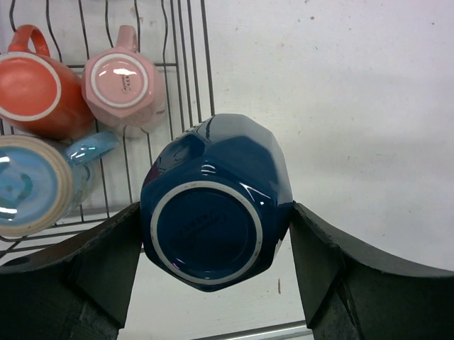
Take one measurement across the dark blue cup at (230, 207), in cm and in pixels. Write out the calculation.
True span ~ 6.7 cm
Opposite edges: (151, 167), (284, 234)
Apparent span = sqrt((284 - 151)**2 + (234 - 167)**2) = 149 px
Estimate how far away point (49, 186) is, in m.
0.226
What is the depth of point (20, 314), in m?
0.059
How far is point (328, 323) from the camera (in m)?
0.083
